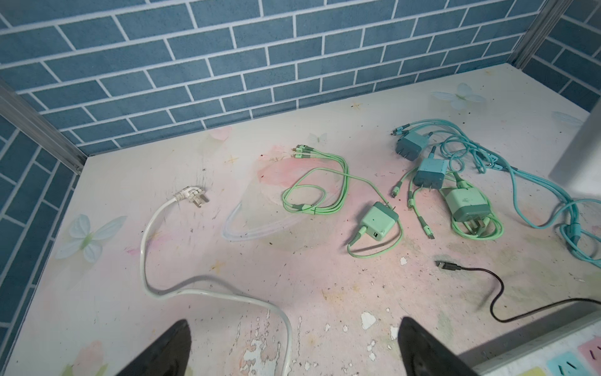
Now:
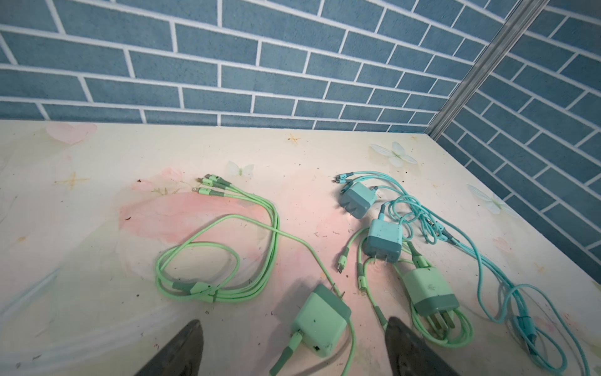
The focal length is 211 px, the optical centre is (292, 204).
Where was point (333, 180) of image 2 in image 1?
[391, 134]
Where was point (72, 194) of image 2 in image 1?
[234, 166]
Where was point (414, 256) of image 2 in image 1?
[458, 182]
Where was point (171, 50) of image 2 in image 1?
[266, 65]
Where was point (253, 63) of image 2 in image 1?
[319, 54]
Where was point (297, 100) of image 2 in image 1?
[356, 70]
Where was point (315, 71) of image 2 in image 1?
[370, 42]
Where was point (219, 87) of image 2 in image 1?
[296, 80]
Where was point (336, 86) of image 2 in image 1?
[392, 47]
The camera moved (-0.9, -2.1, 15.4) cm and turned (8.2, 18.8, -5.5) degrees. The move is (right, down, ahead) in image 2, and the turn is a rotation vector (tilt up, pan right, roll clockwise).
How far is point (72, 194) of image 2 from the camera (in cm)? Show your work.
Same point in image 1: (234, 166)
Lens distortion: small
With the camera's turn undone = (234, 166) rotated by (-8.2, -18.8, 5.5) degrees = (154, 184)
Parallax in x = 154 - 72 = 82 px
Pixels from centre = 154 - 292 = -138 px
Depth = (focal length * move right - pixels from centre * move ahead) / parallax = (211 * (-0.9) - (-138) * 15.4) / 82 = (-189.9 - (-2125.2)) / 82 = 1935.3 / 82 = 23.6 cm
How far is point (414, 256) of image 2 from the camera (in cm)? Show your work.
Same point in image 1: (458, 182)
Lens distortion: small
With the camera's turn undone = (458, 182) rotated by (-8.2, -18.8, 5.5) degrees = (366, 224)
Parallax in x = 366 - 414 = -48 px
Pixels from centre = 366 - 292 = 74 px
Depth = (focal length * move right - pixels from centre * move ahead) / parallax = (211 * (-0.9) - 74 * 15.4) / (-48) = (-189.9 - 1139.6) / (-48) = -1329.5 / (-48) = 27.7 cm
